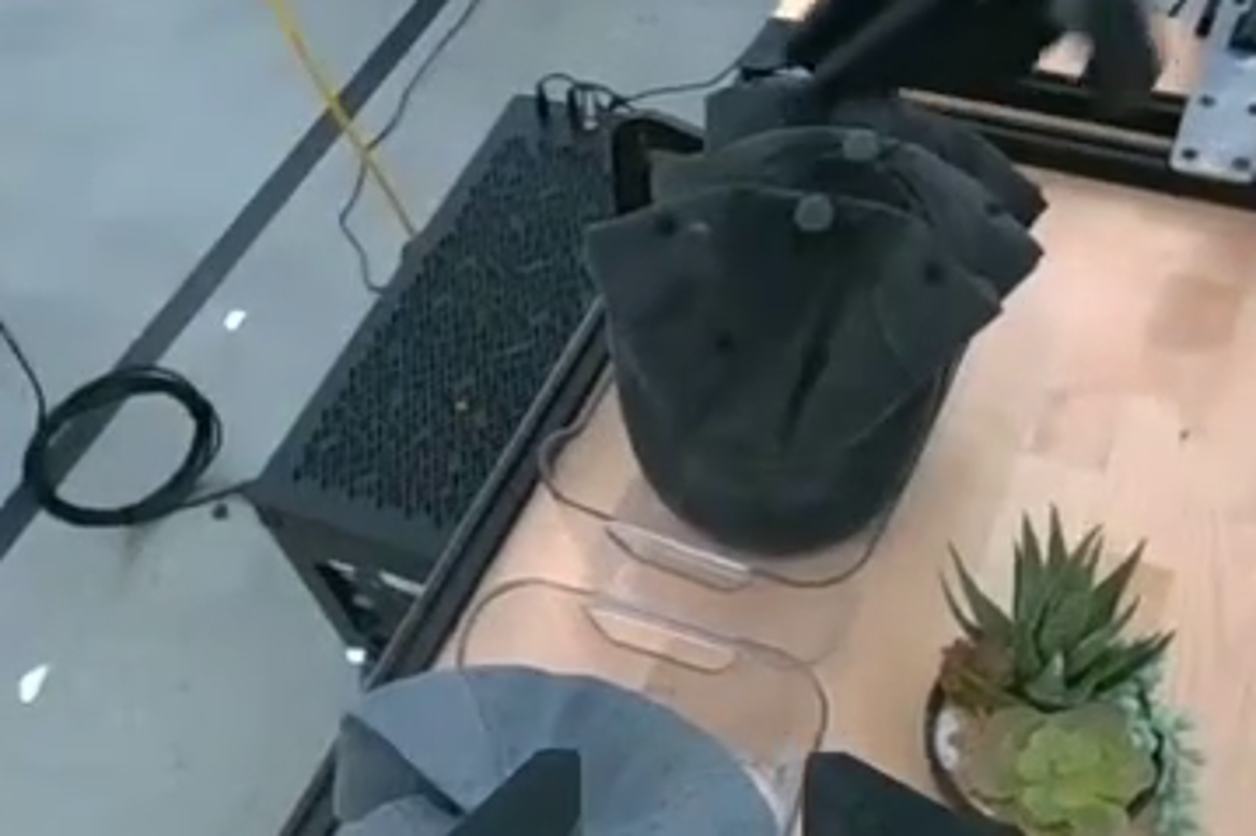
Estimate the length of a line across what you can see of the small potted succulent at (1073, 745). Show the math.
Real span ≈ 11.0 cm
Endpoints: (934, 780), (1185, 717)
Apparent span = √((1185 - 934)² + (780 - 717)²) = 259 px
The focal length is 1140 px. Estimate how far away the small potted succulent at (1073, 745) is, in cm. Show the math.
Distance from the camera = focal length · real span / apparent span = 1140 · 11.0 / 259 = 48.4 cm
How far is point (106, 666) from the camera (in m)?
1.69
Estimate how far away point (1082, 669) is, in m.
0.49
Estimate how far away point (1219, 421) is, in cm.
64.7
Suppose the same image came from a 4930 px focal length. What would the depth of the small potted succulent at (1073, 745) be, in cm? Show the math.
Distance from the camera = focal length · real span / apparent span = 4930 · 11.0 / 259 = 209.4 cm
